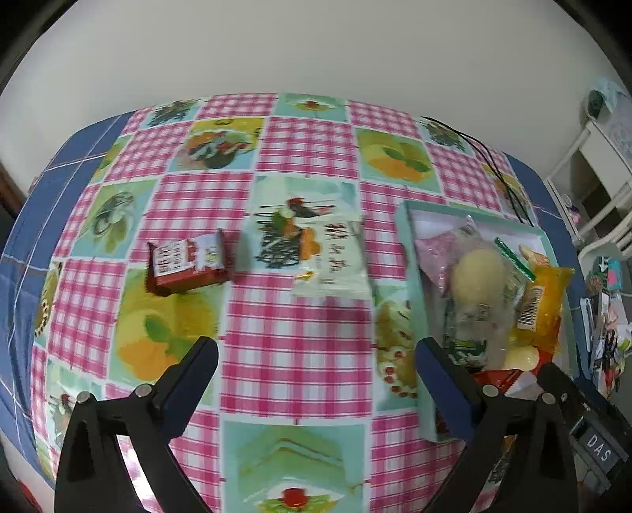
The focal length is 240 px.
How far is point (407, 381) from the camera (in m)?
0.183
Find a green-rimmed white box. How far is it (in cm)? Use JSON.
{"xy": [418, 219], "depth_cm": 24.9}
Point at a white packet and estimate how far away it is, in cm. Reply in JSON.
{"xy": [330, 248], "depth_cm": 20.5}
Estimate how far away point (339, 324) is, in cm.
19.9
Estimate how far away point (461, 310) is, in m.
0.175
